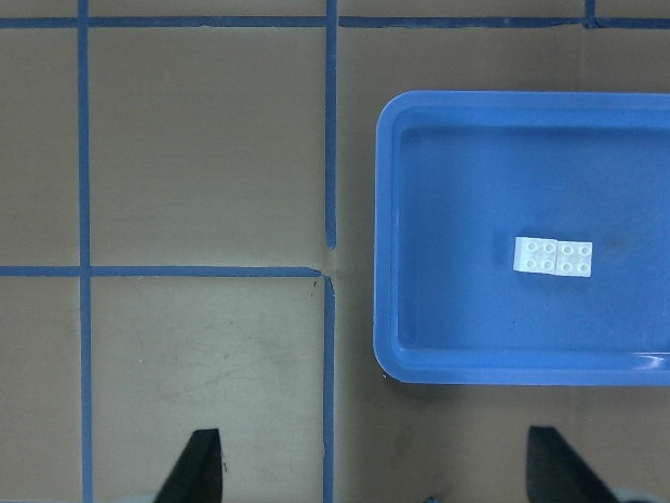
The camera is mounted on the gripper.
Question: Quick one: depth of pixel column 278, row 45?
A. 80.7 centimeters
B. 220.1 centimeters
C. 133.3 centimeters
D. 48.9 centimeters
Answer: D

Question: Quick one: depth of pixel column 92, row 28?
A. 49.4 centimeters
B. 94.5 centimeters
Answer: A

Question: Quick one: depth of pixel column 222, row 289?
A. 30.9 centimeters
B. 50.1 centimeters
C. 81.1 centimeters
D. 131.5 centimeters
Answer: B

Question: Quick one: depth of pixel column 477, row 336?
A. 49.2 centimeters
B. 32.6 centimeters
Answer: A

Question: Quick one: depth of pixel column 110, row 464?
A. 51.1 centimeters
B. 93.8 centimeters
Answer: A

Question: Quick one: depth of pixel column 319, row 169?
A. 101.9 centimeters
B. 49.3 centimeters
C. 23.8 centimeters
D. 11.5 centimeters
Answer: B

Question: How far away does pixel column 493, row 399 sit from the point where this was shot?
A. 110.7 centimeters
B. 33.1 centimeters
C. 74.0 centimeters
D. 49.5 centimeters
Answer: D

